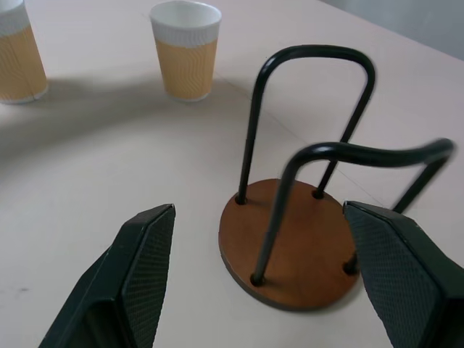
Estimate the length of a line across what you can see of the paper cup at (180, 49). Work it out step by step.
Actual span ≈ 6.0 cm
Opposite edges: (157, 46), (215, 55)
Apparent span = √((215 − 157)² + (55 − 46)²) = 59 px
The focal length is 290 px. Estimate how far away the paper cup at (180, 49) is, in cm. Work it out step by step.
Depth = focal length × actual span / apparent span = 290 × 6.0 / 59 = 29.5 cm
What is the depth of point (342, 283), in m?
0.180
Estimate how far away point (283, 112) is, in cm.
31.7
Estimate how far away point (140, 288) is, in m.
0.068
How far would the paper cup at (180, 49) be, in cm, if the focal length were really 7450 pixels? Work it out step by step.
Depth = focal length × actual span / apparent span = 7450 × 6.0 / 59 = 757.6 cm
